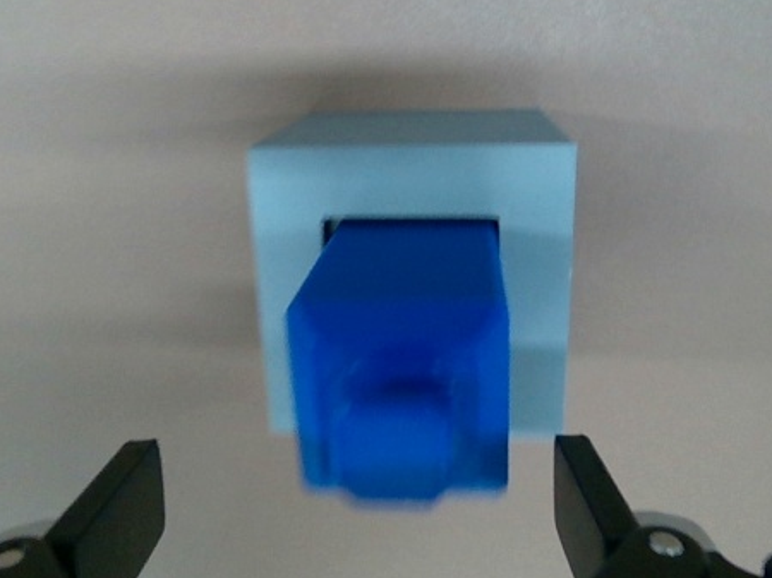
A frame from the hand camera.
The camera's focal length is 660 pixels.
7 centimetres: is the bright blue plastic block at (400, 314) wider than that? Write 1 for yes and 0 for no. 0
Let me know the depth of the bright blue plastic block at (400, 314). about 13.5 centimetres
